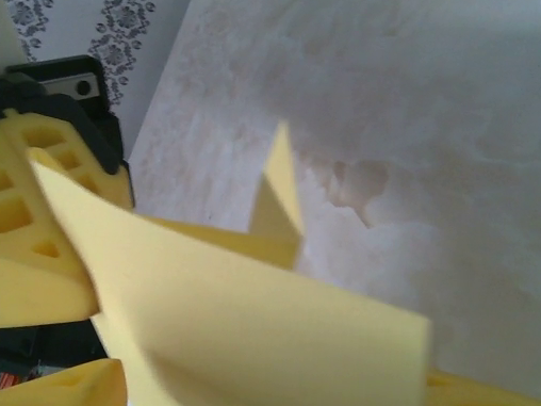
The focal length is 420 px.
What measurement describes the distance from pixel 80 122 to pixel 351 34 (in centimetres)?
16.3

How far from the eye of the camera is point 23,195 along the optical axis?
4.23 inches

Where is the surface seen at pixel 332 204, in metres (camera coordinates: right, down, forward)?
(0.030, 0.001, 0.207)

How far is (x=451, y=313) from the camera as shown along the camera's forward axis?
0.139 meters

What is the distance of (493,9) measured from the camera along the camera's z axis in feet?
0.534

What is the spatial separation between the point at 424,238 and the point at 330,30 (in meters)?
0.154

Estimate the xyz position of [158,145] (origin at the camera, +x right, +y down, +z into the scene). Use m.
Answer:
(-0.144, -0.073, 0.532)

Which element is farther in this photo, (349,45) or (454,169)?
(349,45)

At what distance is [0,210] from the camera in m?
0.104

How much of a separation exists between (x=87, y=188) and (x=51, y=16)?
605 mm

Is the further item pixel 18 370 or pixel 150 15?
pixel 150 15

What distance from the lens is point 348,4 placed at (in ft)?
0.813

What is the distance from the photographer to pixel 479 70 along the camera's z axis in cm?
15.9

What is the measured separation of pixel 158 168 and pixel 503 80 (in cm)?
41.0

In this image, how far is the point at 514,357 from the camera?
119 millimetres

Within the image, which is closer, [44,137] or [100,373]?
[100,373]

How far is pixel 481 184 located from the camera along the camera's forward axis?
14.4 centimetres

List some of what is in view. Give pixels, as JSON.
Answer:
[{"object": "paper", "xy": [259, 336]}]
